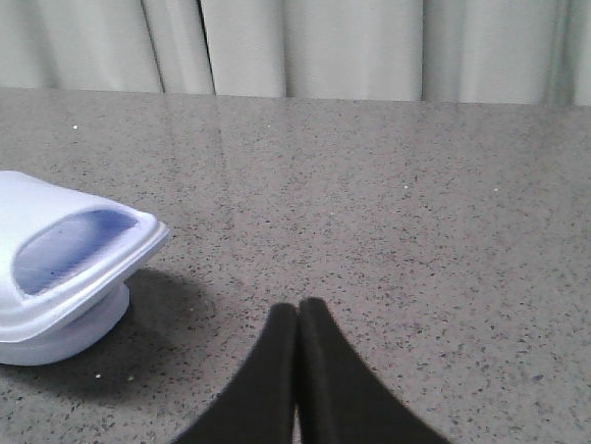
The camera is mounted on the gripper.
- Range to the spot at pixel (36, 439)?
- 25.3 cm
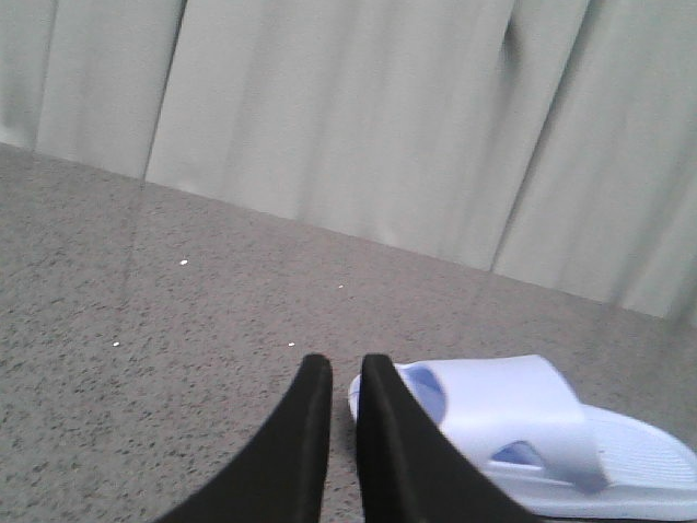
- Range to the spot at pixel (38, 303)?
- 34.5 cm
